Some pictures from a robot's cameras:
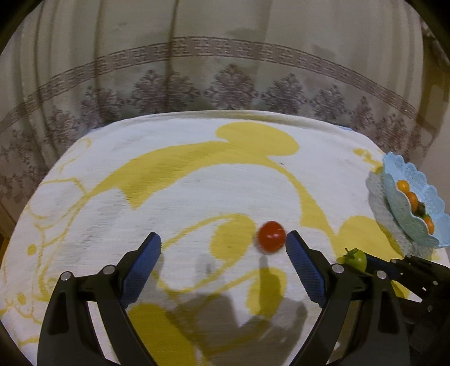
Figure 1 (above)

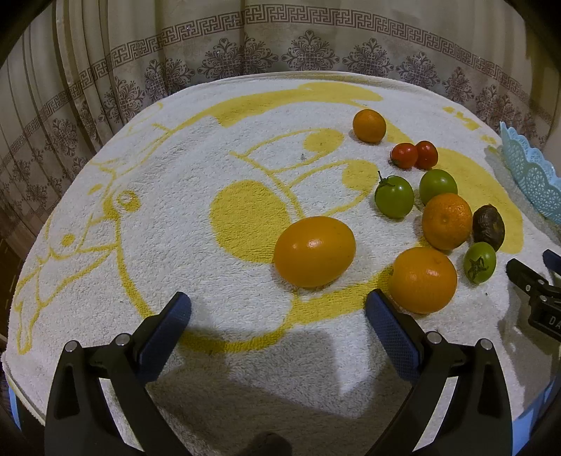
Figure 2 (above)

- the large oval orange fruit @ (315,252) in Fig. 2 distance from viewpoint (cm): 9.7
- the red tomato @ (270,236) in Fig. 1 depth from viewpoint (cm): 14.2
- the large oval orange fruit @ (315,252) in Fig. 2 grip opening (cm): 4.2
